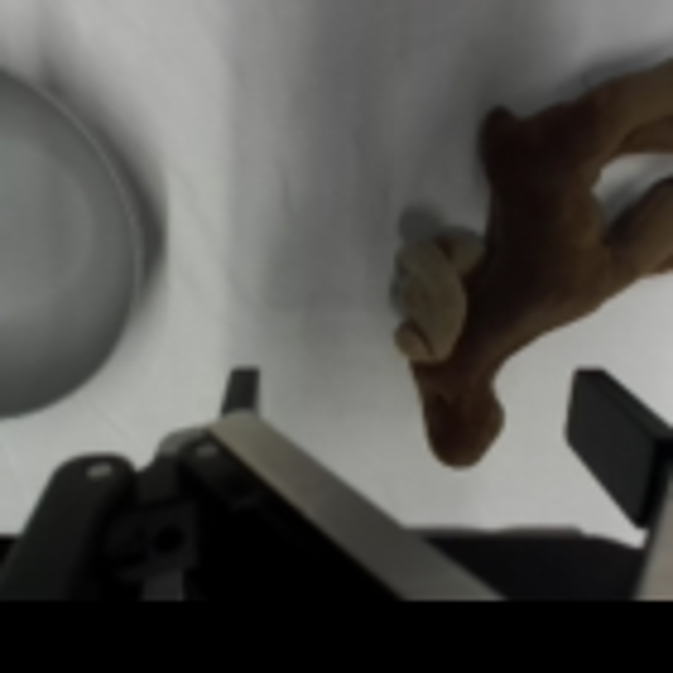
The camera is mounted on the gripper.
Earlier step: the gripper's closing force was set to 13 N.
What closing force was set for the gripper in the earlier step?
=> 13 N
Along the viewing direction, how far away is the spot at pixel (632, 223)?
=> About 29.0 cm
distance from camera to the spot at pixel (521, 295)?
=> About 28.3 cm
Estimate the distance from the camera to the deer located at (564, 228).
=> About 27.9 cm
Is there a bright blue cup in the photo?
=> No, there isn't.
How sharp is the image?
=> Rather blurry and low-resolution.
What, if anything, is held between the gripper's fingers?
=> The gripper is open and isn't holding anything.
